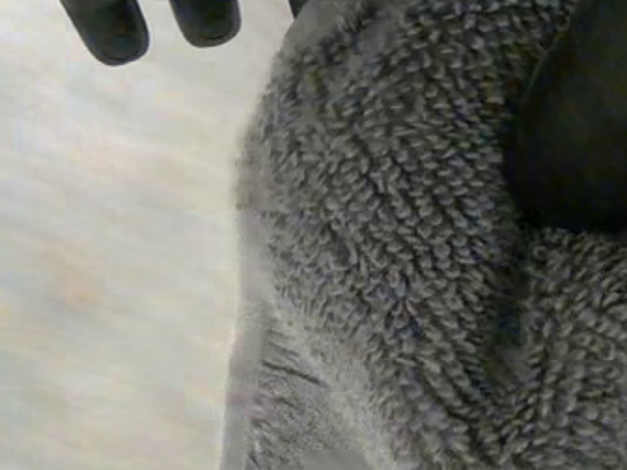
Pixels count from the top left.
What's the distance to point 217,69 from the camera position? [cm] Answer in a sentence. I'd say 59.5 cm.
How far back from the lens is point 66,193? [cm] Tell me briefly. 57.0 cm from the camera.
What's the depth to point 10,202? [cm] Answer in a sentence. That's 56.5 cm.
Range to point 23,49? [cm] Tell me briefly. 58.0 cm or so.
